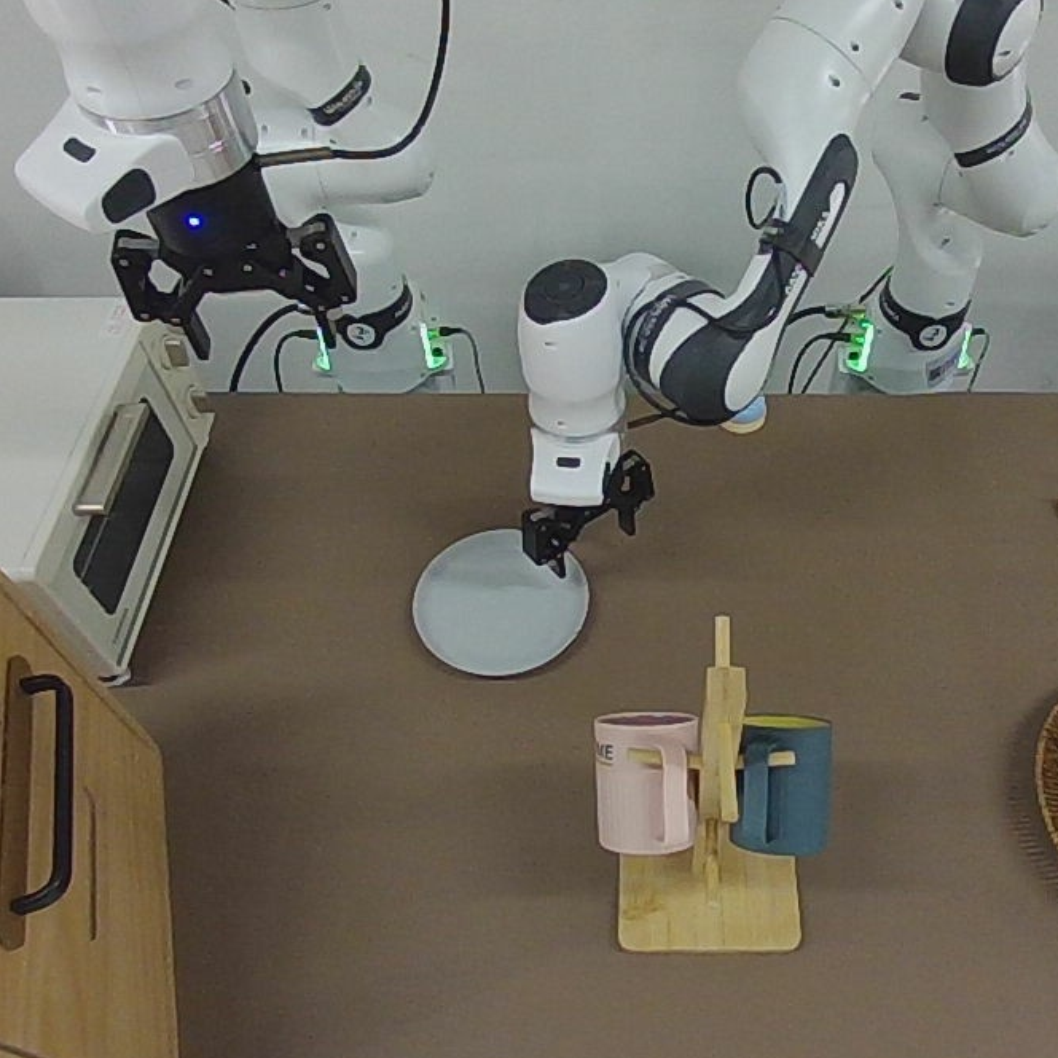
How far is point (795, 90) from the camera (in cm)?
79.2
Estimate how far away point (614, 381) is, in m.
0.84
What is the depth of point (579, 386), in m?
0.82
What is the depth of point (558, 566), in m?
1.02
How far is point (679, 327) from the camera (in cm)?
81.4
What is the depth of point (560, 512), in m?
0.97
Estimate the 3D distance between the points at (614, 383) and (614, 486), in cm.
13.4
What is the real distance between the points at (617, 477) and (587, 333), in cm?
19.2
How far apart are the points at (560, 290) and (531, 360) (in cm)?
6.4
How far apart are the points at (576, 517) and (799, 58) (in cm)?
45.5
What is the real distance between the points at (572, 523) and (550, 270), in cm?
27.1
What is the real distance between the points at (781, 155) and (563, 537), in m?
0.41
